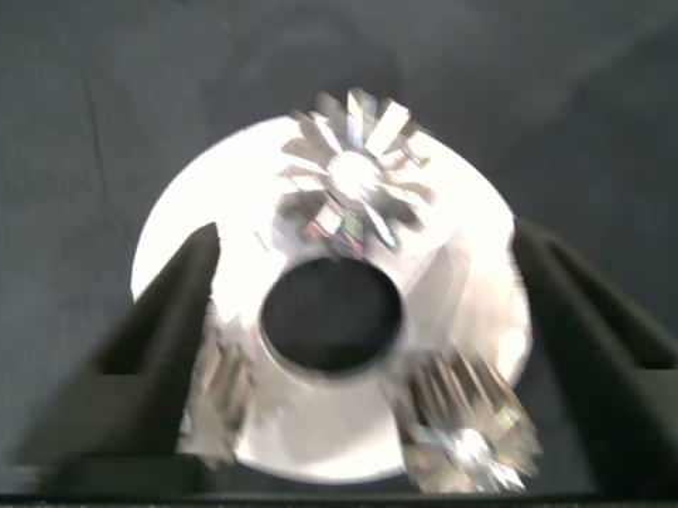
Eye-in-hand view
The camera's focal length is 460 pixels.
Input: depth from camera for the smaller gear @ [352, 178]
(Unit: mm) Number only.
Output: 133
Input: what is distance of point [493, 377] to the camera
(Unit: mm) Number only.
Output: 147
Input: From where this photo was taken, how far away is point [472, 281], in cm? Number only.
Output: 14.9
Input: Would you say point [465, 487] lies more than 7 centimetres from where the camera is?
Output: Yes.
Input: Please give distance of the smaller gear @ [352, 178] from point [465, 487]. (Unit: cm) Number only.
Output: 9.8
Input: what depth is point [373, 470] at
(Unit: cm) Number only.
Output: 16.7
